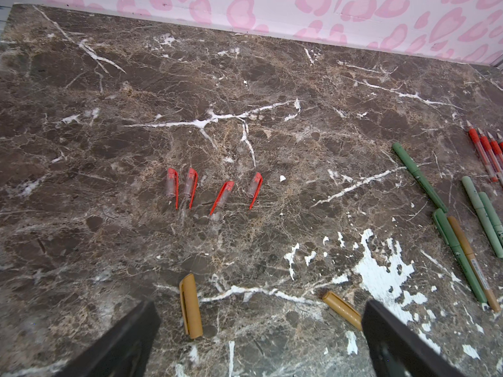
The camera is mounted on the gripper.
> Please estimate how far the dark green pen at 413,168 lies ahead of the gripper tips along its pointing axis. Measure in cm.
Looks like 29.1 cm.
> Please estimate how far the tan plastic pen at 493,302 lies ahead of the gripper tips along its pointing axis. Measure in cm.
Looks like 15.3 cm.
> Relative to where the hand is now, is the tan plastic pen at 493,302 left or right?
Should be right.
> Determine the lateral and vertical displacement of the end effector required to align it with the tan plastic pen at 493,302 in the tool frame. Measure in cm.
Shift 35.5 cm right and 20.0 cm down.
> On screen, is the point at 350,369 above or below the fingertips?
The point at 350,369 appears below the fingertips in the camera image.
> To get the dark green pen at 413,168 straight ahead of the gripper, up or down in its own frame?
Move the gripper down.
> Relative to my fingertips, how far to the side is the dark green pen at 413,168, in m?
I'd say 0.279 m right.
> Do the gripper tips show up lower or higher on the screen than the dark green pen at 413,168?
In the image, the gripper tips appear lower than the dark green pen at 413,168.
